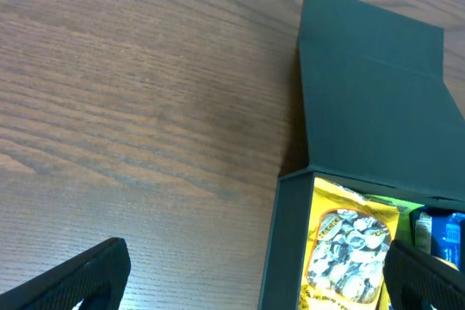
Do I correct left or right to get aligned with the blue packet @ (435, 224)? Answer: I'm going with right.
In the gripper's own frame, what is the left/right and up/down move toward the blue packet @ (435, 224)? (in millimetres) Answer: You'd move 182 millimeters to the right and 112 millimeters down.
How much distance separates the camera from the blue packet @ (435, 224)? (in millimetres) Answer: It's about 278 millimeters away.
